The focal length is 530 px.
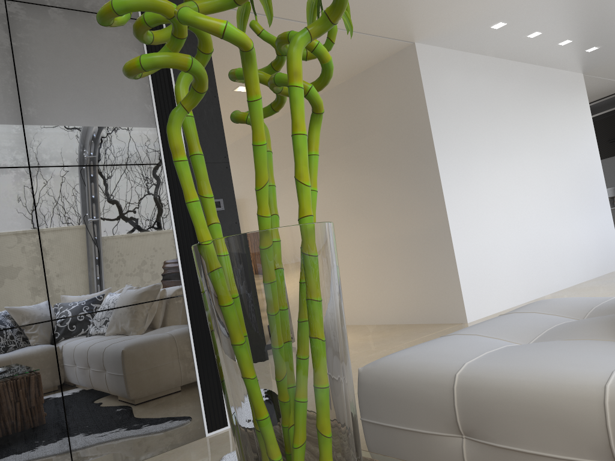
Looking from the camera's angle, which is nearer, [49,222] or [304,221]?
[304,221]

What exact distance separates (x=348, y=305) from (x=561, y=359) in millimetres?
5138

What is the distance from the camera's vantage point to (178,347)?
301 cm

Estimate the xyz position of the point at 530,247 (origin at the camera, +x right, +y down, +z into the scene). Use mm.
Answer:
(2615, 194, 6242)

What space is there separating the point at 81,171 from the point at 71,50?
0.67 m

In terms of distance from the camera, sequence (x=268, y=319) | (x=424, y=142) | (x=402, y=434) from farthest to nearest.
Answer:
(x=424, y=142)
(x=402, y=434)
(x=268, y=319)

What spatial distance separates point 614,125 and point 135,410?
987 cm

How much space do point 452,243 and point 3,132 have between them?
13.3ft

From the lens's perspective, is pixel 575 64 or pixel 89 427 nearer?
pixel 89 427

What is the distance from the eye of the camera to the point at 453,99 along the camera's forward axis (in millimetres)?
5724

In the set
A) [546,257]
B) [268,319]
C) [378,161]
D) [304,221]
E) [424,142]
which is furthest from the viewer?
[546,257]

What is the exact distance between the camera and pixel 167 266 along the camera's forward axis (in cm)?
304

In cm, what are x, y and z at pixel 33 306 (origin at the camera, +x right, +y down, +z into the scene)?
(-133, 37, 259)

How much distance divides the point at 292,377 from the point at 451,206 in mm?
5014

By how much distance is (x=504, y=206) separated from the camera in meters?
6.03

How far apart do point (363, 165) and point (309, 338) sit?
5649 millimetres

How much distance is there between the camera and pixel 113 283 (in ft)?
9.32

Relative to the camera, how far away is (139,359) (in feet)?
9.40

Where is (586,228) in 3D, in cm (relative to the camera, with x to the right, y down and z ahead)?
(376, -2, 718)

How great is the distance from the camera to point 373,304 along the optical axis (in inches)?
248

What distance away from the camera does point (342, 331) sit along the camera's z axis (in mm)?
710

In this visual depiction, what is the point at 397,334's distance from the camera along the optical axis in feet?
17.7

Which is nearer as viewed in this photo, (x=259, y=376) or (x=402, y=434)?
(x=259, y=376)
